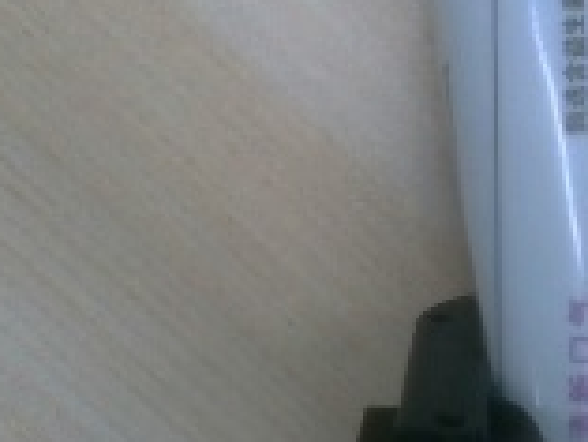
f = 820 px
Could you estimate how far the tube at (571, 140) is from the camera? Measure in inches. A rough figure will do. 3 in
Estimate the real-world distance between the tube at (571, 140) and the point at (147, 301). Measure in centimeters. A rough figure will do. 7 cm
